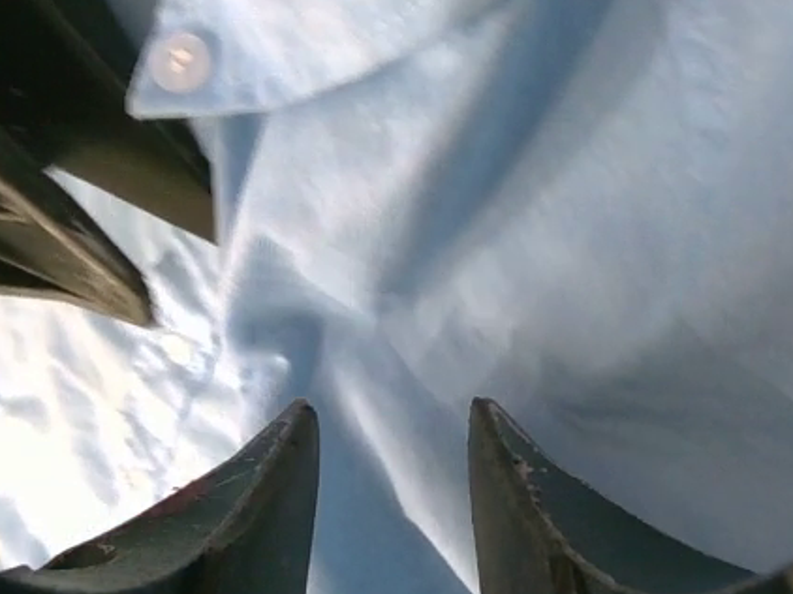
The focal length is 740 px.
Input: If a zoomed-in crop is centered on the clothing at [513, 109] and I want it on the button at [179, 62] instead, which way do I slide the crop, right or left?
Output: left
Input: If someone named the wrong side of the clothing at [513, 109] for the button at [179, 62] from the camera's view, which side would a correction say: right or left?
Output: left
